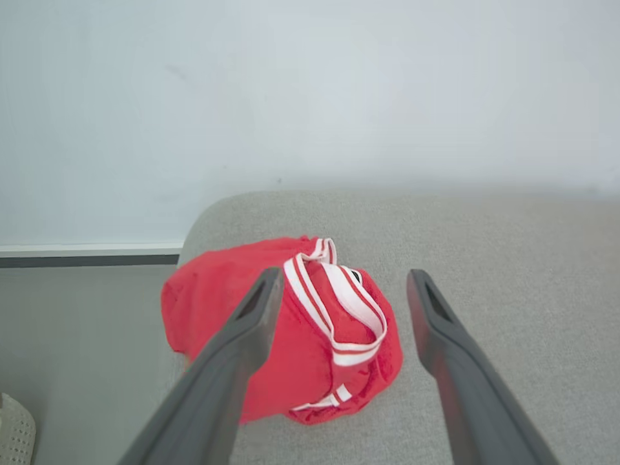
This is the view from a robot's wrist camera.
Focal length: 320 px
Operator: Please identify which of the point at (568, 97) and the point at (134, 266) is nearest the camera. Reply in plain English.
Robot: Looks like the point at (568, 97).
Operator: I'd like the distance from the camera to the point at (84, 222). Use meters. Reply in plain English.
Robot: Roughly 0.651 m from the viewpoint.
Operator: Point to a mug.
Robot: The camera can't see the mug from here.
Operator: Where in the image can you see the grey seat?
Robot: (551, 290)
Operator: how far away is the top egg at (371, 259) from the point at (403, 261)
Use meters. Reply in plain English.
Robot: I don't see the top egg anywhere in the frame.
